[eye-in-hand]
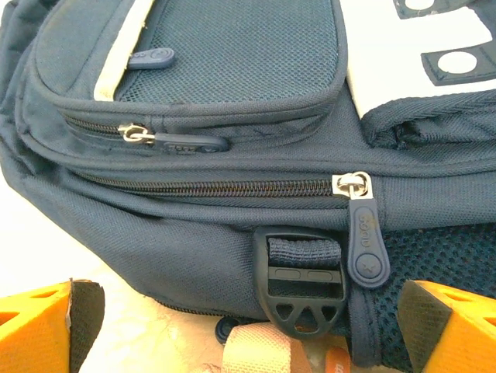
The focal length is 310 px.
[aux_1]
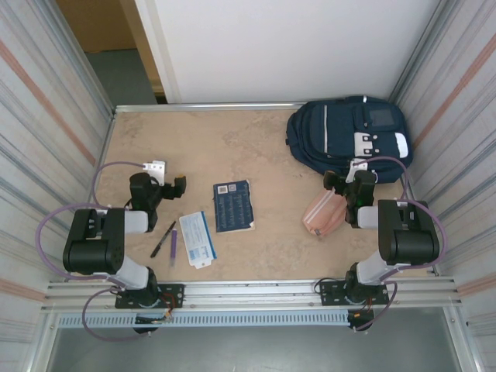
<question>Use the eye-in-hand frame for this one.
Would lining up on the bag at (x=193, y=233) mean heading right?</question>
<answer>no</answer>
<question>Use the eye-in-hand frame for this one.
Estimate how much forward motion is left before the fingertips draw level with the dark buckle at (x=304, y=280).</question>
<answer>approx. 11 mm</answer>
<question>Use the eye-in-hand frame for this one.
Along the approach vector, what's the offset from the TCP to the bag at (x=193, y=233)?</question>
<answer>approx. 33 mm</answer>
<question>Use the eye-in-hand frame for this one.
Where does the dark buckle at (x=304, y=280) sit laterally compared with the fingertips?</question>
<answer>right by 20 mm</answer>
